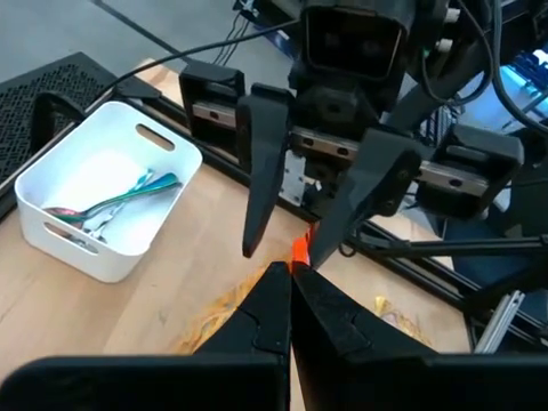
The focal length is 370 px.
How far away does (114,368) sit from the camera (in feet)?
0.111

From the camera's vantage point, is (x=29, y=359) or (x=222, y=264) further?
(x=222, y=264)

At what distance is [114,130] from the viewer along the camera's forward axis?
0.465 m

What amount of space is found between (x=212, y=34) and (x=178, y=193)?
2.631 metres

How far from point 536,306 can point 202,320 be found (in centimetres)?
143.8

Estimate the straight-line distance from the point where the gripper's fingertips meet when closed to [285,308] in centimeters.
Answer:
3.5

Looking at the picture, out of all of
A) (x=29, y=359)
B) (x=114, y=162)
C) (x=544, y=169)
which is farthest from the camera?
(x=544, y=169)

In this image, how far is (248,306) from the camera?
0.247 ft

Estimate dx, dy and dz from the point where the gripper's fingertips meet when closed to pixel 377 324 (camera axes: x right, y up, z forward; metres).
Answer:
(0.016, -0.001, -0.042)

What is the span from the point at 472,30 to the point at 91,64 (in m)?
0.997

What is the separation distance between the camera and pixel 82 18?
2.054 m

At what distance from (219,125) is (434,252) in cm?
51.6

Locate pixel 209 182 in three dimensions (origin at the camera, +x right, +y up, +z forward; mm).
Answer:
(-101, 36, 571)

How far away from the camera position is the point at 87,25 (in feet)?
6.681

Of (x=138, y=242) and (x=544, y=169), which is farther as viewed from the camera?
(x=544, y=169)

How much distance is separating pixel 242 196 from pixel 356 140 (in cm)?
39.0

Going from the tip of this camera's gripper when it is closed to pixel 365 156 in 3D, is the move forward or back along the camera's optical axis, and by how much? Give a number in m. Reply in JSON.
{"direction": "forward", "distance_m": 0.076}

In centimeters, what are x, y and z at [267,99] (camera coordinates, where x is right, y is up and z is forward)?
(-0.4, 5.8, 20.5)

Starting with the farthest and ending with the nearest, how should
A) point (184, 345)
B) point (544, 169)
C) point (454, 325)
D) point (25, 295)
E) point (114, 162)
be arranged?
point (544, 169) → point (454, 325) → point (114, 162) → point (184, 345) → point (25, 295)

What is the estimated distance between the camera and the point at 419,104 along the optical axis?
0.521m

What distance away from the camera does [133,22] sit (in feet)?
7.483

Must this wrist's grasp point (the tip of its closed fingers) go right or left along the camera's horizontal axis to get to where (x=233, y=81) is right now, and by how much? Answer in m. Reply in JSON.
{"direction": "left", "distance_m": 0.026}

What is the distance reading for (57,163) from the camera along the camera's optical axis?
1.252 feet

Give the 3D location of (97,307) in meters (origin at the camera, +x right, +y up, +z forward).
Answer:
(-0.185, -0.107, 0.373)

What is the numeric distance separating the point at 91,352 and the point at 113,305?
0.052 metres

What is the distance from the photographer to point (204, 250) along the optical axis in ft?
1.607

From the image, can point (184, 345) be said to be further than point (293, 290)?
Yes
